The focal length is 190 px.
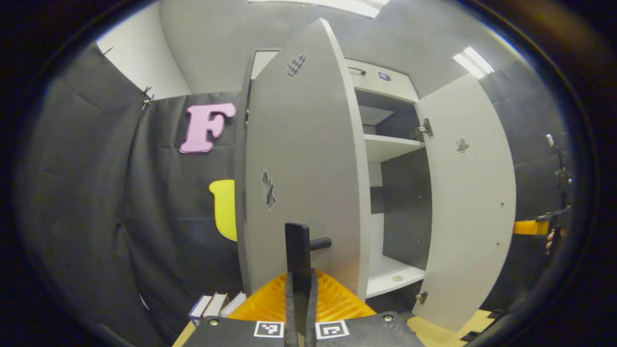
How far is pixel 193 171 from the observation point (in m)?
0.67

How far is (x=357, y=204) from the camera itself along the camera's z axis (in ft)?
0.41

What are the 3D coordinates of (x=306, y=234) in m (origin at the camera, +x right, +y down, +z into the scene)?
(-0.001, 0.047, 0.120)

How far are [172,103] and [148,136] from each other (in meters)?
0.23

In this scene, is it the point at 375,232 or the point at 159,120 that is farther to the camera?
the point at 159,120

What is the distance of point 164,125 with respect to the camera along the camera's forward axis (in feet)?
2.19

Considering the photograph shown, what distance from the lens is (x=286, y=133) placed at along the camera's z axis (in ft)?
0.69

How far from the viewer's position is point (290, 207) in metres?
0.19

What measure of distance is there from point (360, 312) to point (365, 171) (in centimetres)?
10.6

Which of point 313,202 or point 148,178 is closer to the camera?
point 313,202

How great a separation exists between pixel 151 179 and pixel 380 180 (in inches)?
36.66

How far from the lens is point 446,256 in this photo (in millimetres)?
271

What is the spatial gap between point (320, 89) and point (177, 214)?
751mm

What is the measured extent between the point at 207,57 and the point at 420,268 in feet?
8.16

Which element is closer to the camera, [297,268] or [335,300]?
[335,300]

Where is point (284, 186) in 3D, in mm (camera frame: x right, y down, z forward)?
(-28, 16, 207)

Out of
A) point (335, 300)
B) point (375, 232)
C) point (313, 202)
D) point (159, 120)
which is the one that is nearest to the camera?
point (335, 300)

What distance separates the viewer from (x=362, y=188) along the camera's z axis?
12.7 cm

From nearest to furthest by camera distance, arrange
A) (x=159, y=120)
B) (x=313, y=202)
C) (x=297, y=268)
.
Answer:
1. (x=297, y=268)
2. (x=313, y=202)
3. (x=159, y=120)

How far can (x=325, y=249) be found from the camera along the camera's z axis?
0.14 metres

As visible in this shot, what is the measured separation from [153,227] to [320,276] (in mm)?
810

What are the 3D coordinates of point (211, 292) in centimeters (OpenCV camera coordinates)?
(-41.4, 57.3, 54.6)

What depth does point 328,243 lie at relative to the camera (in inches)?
5.38
